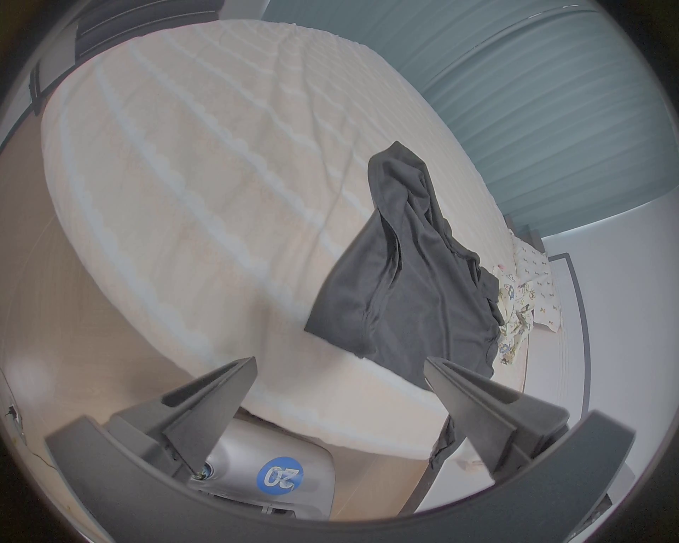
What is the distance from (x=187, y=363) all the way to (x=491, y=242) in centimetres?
92.3

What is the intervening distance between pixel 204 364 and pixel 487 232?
894mm

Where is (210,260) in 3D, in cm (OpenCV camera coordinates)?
(-10.3, -0.9, 12.8)

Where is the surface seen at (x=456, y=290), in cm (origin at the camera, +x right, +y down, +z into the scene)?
(22.8, 3.7, 32.0)

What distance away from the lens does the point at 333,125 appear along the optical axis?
0.242 m

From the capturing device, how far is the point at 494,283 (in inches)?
16.70

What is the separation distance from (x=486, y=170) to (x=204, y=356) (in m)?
1.873

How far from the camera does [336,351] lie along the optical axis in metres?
0.168

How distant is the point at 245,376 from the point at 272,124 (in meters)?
0.260

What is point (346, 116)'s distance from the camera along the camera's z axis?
26.8 centimetres

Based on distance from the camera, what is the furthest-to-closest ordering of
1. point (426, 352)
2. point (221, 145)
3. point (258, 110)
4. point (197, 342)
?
1. point (426, 352)
2. point (258, 110)
3. point (221, 145)
4. point (197, 342)

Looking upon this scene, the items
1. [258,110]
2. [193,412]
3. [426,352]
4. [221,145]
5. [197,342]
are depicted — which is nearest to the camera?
[193,412]

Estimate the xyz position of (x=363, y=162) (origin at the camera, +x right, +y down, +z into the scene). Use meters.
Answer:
(0.037, -0.169, 0.258)

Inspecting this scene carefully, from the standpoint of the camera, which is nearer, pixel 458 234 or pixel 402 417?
pixel 402 417

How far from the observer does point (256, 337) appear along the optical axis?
0.445 feet

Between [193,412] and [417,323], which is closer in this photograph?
[193,412]

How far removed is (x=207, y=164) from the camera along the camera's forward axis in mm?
136

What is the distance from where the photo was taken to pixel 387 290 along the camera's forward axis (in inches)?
8.54

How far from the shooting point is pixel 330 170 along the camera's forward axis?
21.5cm

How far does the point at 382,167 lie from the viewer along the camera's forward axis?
25.9cm

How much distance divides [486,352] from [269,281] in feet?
1.729

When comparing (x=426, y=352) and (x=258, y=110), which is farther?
(x=426, y=352)

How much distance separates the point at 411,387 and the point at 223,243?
10.81 inches
